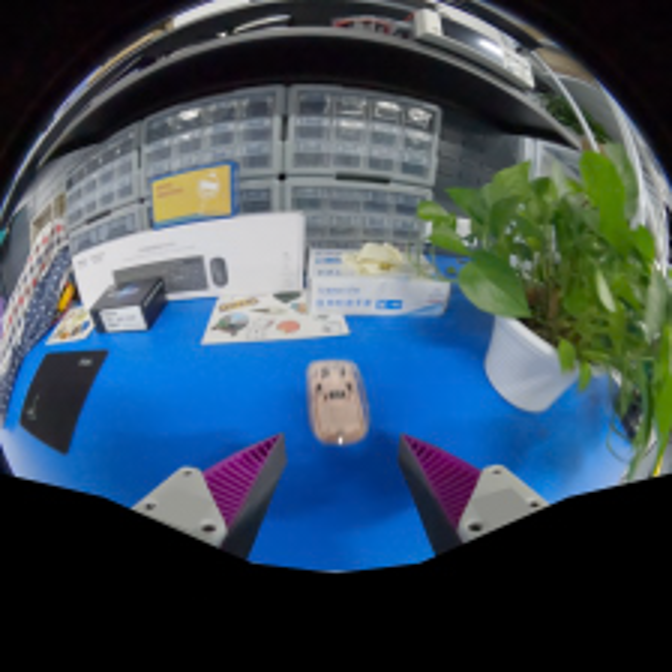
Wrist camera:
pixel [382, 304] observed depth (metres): 0.400
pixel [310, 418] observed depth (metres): 0.255
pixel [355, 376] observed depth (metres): 0.286
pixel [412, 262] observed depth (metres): 0.424
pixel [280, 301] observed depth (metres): 0.433
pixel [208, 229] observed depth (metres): 0.362
